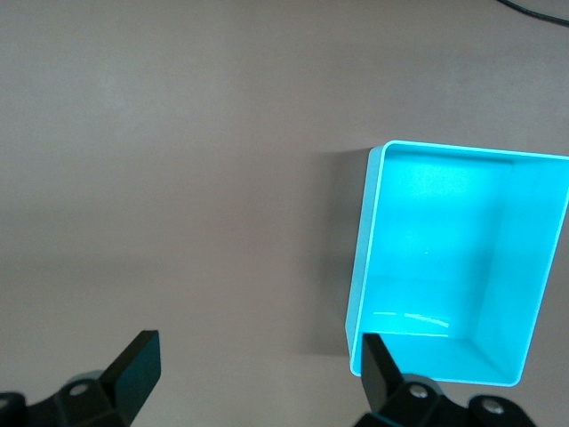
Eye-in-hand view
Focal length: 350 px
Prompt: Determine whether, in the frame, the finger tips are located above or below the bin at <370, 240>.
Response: below

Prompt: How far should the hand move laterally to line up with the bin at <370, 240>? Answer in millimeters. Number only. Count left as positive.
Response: -117

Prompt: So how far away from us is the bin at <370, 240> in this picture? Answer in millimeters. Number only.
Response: 426

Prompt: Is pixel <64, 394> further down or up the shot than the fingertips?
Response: down

